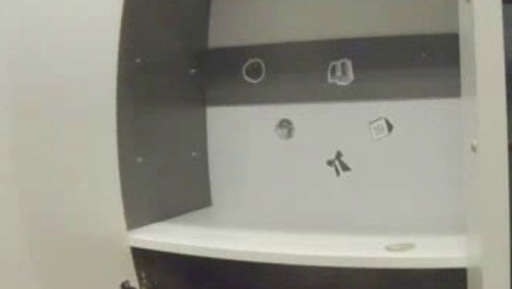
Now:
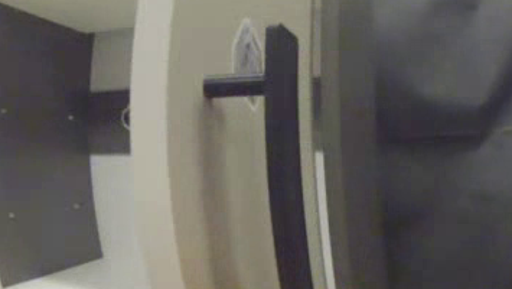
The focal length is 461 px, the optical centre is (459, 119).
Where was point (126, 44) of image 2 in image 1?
[240, 6]
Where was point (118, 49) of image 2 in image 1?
[233, 11]
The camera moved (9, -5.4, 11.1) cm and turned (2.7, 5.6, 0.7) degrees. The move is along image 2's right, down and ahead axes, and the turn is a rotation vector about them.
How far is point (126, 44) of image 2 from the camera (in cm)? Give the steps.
Match in image 1: (240, 6)
Lens distortion: too large to triangulate
Depth by eye ~ 61.6 cm
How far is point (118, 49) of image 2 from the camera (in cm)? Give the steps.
Match in image 1: (233, 11)
Lens distortion: too large to triangulate
Depth by eye ~ 61.3 cm
